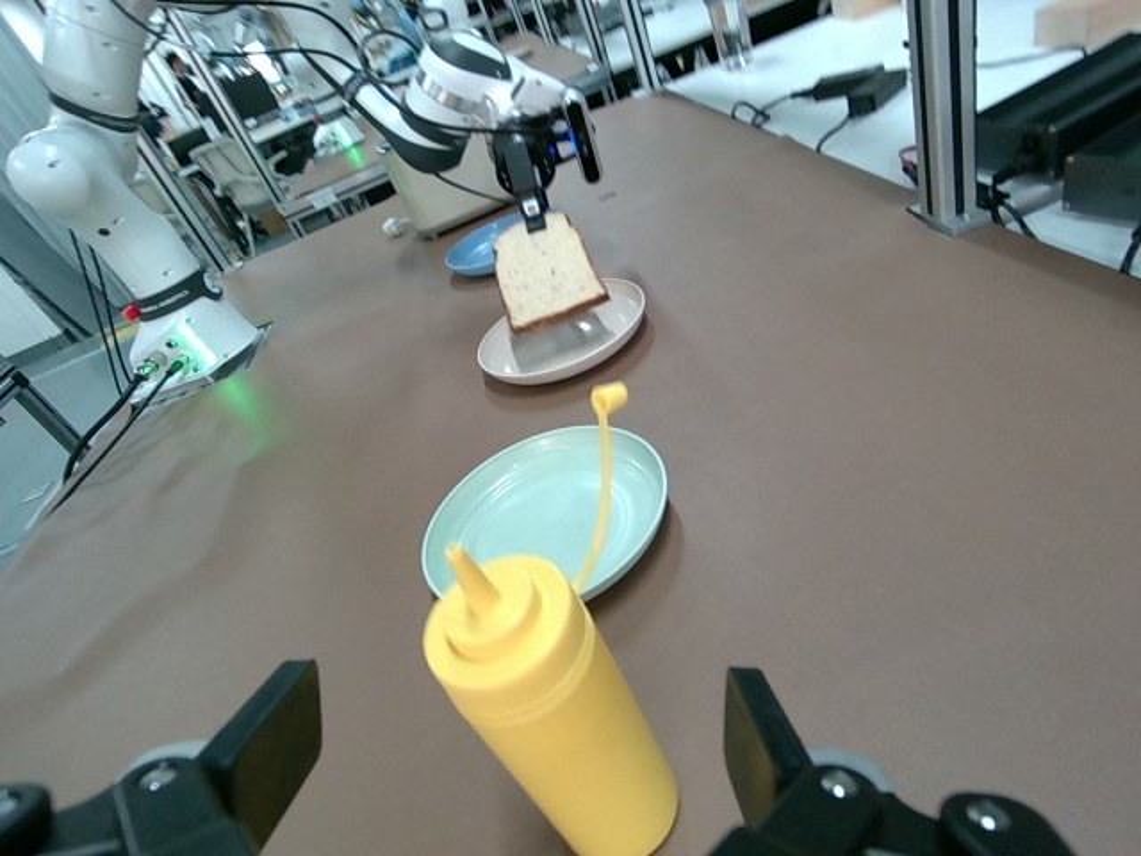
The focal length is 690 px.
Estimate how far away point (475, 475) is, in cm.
59.8
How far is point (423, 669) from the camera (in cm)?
47.6
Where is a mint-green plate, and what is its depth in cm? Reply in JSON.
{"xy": [528, 500], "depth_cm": 57.0}
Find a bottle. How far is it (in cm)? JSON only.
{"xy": [517, 651], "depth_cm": 24.5}
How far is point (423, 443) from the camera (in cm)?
72.2
